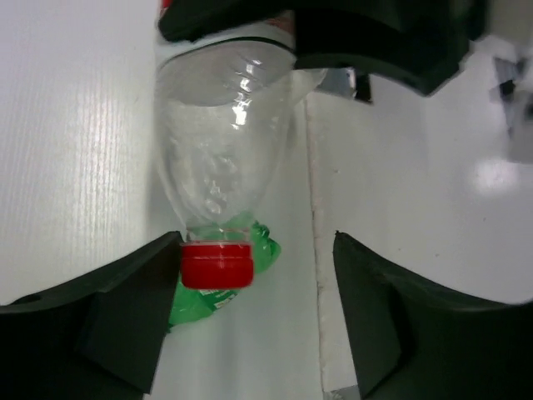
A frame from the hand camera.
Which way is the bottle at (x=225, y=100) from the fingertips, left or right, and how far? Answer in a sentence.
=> The left/right displacement of the bottle at (x=225, y=100) relative to the tool tip is 1.2 centimetres to the left.
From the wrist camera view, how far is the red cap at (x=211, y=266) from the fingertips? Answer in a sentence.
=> The distance separating the red cap at (x=211, y=266) from the fingertips is 2.4 centimetres.
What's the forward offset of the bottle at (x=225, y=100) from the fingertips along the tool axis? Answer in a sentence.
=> In the gripper's forward direction, the gap from the tips to the bottle at (x=225, y=100) measures 4.1 centimetres.
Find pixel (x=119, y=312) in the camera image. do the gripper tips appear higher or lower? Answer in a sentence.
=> In the camera image, the gripper tips appear higher than pixel (x=119, y=312).
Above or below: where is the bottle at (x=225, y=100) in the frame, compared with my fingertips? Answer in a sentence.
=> In the frame, the bottle at (x=225, y=100) is above the fingertips.
